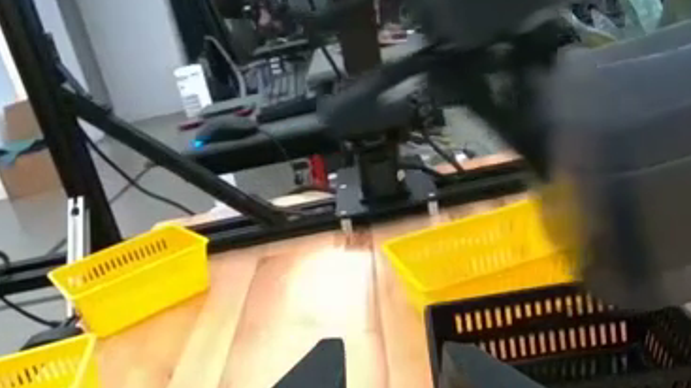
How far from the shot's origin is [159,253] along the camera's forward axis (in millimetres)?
708

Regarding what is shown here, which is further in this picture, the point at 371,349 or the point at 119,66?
the point at 119,66

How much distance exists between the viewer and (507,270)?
45.1 centimetres

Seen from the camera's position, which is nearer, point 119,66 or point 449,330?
point 449,330

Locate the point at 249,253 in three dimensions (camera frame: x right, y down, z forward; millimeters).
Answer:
(-116, 73, 736)

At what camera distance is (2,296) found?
0.80 meters

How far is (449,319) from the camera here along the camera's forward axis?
419mm

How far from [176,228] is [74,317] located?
14.6 centimetres

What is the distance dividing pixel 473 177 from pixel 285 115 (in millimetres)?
530

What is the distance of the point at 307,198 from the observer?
839 millimetres

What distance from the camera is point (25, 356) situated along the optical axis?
1.589 feet

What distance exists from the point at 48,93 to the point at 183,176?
0.17 metres

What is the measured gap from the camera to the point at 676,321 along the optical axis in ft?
1.19

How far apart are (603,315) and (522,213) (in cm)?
15.9

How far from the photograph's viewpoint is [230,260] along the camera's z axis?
2.371 feet

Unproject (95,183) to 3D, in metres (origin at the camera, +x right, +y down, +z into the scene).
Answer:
(-0.306, -0.012, 0.749)

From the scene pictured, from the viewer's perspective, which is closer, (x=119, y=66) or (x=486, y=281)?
(x=486, y=281)

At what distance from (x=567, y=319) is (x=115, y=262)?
48.8 centimetres

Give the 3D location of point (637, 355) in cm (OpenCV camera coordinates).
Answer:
(19.9, 11.0, 40.5)

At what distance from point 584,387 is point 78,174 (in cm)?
62.3

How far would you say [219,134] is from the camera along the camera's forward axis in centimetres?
115.6
